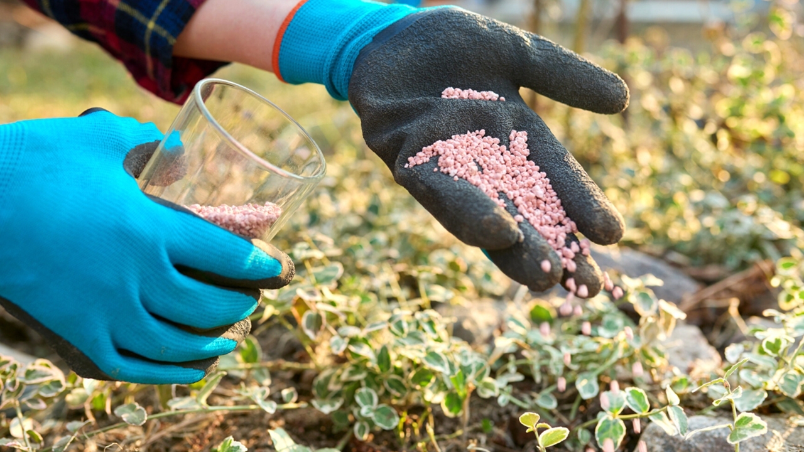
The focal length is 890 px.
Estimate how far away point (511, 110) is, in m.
0.498
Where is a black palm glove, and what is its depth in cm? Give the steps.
Position in the image: (431, 119)
Edges: (392, 25), (602, 283)
Size in pixels = √((602 − 392)² + (283 − 25)²) = 333 px
True size ≈ 18.3 cm
Distance = focal length × true size ÷ size in pixels = 890 × 18.3 ÷ 333 = 48.9 cm
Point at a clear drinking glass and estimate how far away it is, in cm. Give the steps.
Position in the image: (233, 154)
Edges: (157, 146), (325, 166)
Size in pixels = √((325 − 157)² + (166 − 146)²) = 169 px
True size ≈ 8.3 cm
Distance = focal length × true size ÷ size in pixels = 890 × 8.3 ÷ 169 = 43.7 cm
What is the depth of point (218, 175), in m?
0.431
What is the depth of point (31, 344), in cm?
69.5
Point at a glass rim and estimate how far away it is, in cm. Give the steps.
Position in the image: (244, 147)
Edges: (194, 88), (322, 176)
Size in pixels = √((322 − 194)² + (176 − 88)²) = 155 px
True size ≈ 7.3 cm
Distance = focal length × true size ÷ size in pixels = 890 × 7.3 ÷ 155 = 41.9 cm
